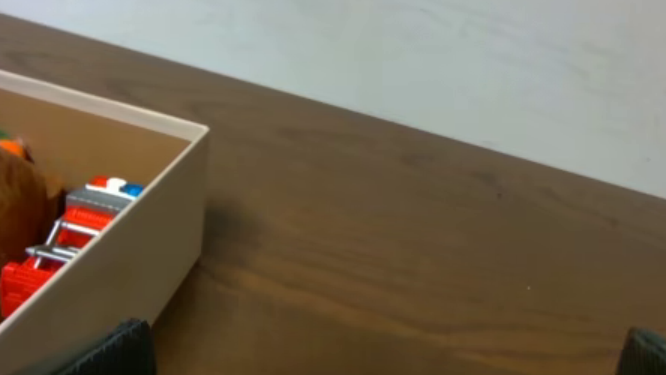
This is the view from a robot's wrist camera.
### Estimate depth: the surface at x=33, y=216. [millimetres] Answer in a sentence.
The z-distance from the camera to the surface at x=33, y=216 is 261 mm.

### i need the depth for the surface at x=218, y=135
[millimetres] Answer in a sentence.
From the lens, the surface at x=218, y=135 is about 497 mm away.

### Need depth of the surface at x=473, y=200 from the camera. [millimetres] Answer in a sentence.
From the viewpoint of this photo, the surface at x=473, y=200 is 488 mm away.

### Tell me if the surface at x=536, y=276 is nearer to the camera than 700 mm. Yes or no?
Yes.

